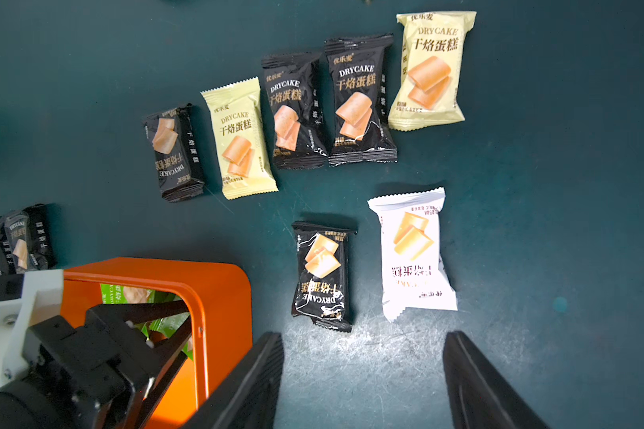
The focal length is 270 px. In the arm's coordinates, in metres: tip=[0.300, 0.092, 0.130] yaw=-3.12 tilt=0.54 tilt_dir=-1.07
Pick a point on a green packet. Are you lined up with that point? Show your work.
Green packet: at (115, 294)
Spot straight below the gripper: (390, 275)
Offset right in the picture ≈ -0.279 m
Offset up in the picture ≈ -0.037 m
Picture right, in the arm's axes = (cos(yaw), sin(yaw)) = (cos(-3.12), sin(-3.12)) = (-1.000, -0.022)
Picture up, in the arm's axes = (-sin(yaw), cos(yaw)) = (0.022, -1.000)
Move = offset right × picture right + offset up × picture up = -0.279 × (-1.000, -0.022) + (-0.037) × (0.022, -1.000) = (0.278, 0.043) m
Target = tip + move = (0.300, 0.092) + (0.278, 0.043) = (0.578, 0.135) m
Length of the move = √(0.278² + 0.043²) = 0.281 m
Lined up (within 0.02 m)? 0.281 ≥ 0.02, so no
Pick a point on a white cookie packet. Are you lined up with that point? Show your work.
White cookie packet: at (415, 281)
Spot straight below the gripper: (390, 275)
Offset right in the picture ≈ 0.019 m
Offset up in the picture ≈ -0.002 m
Picture right, in the arm's axes = (cos(yaw), sin(yaw)) = (cos(-3.12), sin(-3.12)) = (-1.000, -0.022)
Picture up, in the arm's axes = (-sin(yaw), cos(yaw)) = (0.022, -1.000)
Move = offset right × picture right + offset up × picture up = 0.019 × (-1.000, -0.022) + (-0.002) × (0.022, -1.000) = (-0.019, 0.002) m
Target = tip + move = (0.300, 0.092) + (-0.019, 0.002) = (0.281, 0.094) m
Length of the move = √((-0.019)² + 0.002²) = 0.019 m
Lined up (within 0.02 m)? 0.019 < 0.02, so yes
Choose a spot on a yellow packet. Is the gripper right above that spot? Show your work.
Yellow packet: at (423, 107)
Spot straight below the gripper: (390, 275)
Offset right in the picture ≈ 0.024 m
Offset up in the picture ≈ 0.115 m
Picture right, in the arm's axes = (cos(yaw), sin(yaw)) = (cos(-3.12), sin(-3.12)) = (-1.000, -0.022)
Picture up, in the arm's axes = (-sin(yaw), cos(yaw)) = (0.022, -1.000)
Move = offset right × picture right + offset up × picture up = 0.024 × (-1.000, -0.022) + 0.115 × (0.022, -1.000) = (-0.021, -0.116) m
Target = tip + move = (0.300, 0.092) + (-0.021, -0.116) = (0.279, -0.024) m
Length of the move = √((-0.021)² + (-0.116)²) = 0.118 m
Lined up (within 0.02 m)? 0.118 ≥ 0.02, so no
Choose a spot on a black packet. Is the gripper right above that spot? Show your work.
Black packet: at (355, 54)
Spot straight below the gripper: (390, 275)
Offset right in the picture ≈ -0.026 m
Offset up in the picture ≈ 0.157 m
Picture right, in the arm's axes = (cos(yaw), sin(yaw)) = (cos(-3.12), sin(-3.12)) = (-1.000, -0.022)
Picture up, in the arm's axes = (-sin(yaw), cos(yaw)) = (0.022, -1.000)
Move = offset right × picture right + offset up × picture up = -0.026 × (-1.000, -0.022) + 0.157 × (0.022, -1.000) = (0.029, -0.156) m
Target = tip + move = (0.300, 0.092) + (0.029, -0.156) = (0.329, -0.064) m
Length of the move = √(0.029² + (-0.156)²) = 0.159 m
Lined up (within 0.02 m)? 0.159 ≥ 0.02, so no
